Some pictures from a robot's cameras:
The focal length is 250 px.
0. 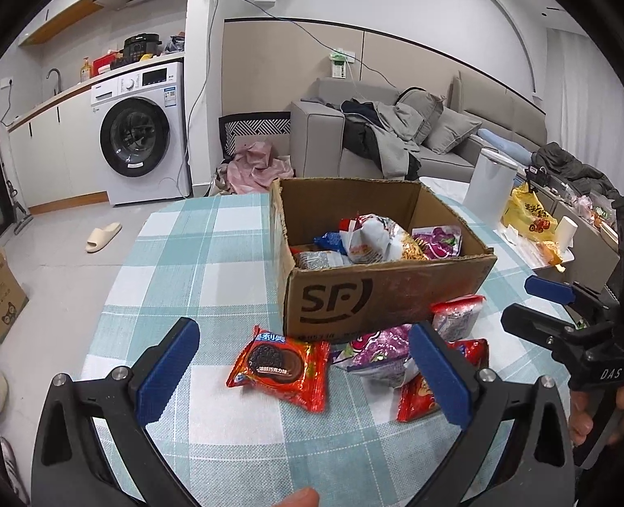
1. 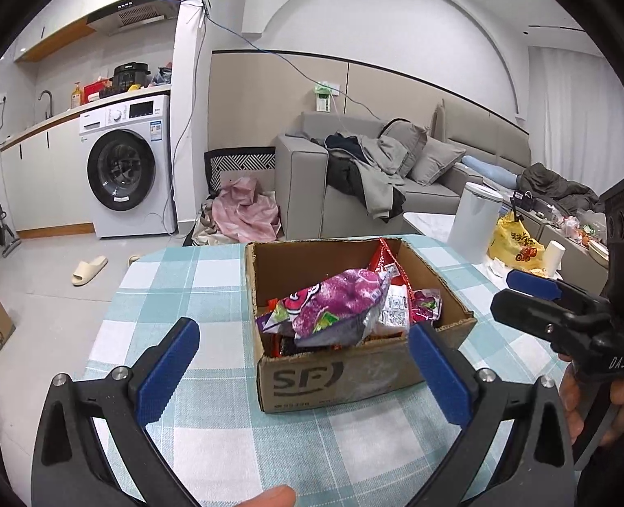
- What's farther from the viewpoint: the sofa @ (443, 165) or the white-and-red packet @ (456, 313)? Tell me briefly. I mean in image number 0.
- The sofa is further.
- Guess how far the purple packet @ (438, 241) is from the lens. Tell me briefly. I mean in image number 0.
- Maybe 31.9 cm.
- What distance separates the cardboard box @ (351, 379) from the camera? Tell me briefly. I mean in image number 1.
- Close to 23.2 cm.
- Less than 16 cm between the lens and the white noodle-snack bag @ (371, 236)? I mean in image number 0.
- no
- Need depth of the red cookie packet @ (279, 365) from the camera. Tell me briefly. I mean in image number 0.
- Its depth is about 23.1 cm.
